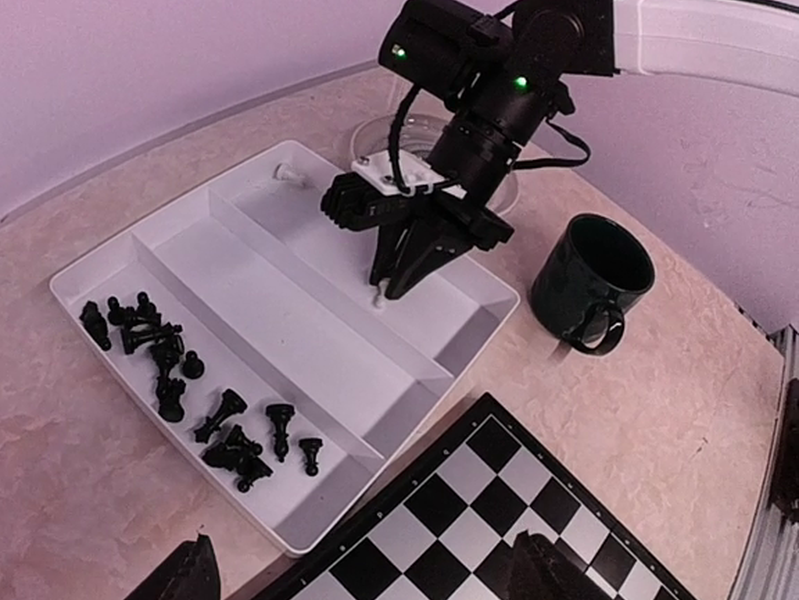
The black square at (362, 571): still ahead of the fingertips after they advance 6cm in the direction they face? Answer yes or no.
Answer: yes
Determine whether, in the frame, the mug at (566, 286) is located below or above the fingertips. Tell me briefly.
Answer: In the frame, the mug at (566, 286) is above the fingertips.
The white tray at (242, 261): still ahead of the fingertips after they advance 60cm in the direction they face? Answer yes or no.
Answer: no
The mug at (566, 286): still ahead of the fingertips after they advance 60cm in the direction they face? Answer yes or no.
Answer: no
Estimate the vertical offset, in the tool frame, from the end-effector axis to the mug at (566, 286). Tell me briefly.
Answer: Shift 5.3cm down.
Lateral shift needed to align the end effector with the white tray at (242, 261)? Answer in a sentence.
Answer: Lining my fingers up with the white tray at (242, 261) takes a sideways move of 9.4cm left.
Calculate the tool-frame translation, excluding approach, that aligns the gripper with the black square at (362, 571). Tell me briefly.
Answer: Move the gripper 0.3cm right and 16.0cm down.
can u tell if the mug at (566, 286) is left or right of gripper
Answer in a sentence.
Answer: Relative to my fingers, the mug at (566, 286) is on my right.
